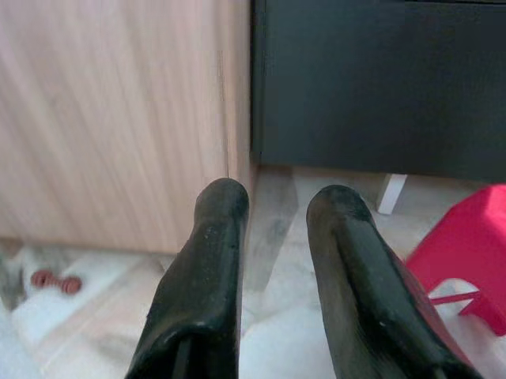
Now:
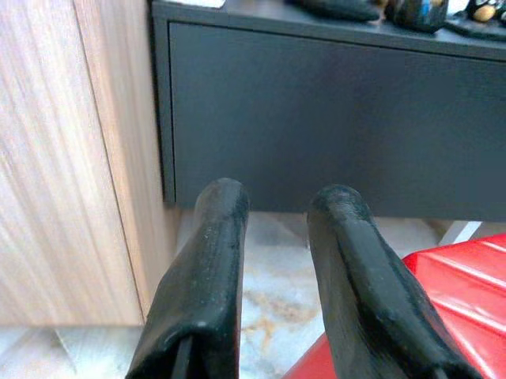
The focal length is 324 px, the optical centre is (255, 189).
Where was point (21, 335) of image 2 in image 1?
[137, 261]
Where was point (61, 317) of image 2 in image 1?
[169, 245]
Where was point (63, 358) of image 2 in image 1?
hidden
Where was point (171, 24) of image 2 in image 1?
out of view
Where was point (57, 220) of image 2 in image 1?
[175, 158]
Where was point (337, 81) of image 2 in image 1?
[416, 40]
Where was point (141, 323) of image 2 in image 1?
hidden
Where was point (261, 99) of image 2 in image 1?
[341, 61]
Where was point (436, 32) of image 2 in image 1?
out of view
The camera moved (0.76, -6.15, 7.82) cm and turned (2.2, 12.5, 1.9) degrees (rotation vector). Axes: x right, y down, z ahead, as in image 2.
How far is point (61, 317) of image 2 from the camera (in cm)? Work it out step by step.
Match in image 1: (169, 245)
Lens distortion: small
With the camera's turn undone = (169, 245) rotated by (-2.2, -12.5, -1.9) degrees = (89, 268)
Shift in y = 268 - 317 = -49 px
Pixels from centre = 268 - 189 = 79 px
Depth = (focal length × move down - pixels from centre × move ahead) / shift = (324 × (-6.15) - 79 × 7.82) / (-49) = (-1992.6 - 617.78) / (-49) = -2610.38 / (-49) = 53.3 cm
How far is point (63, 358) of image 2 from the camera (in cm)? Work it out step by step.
Match in image 1: hidden, so can't triangulate
Depth by eye ≈ 60.2 cm
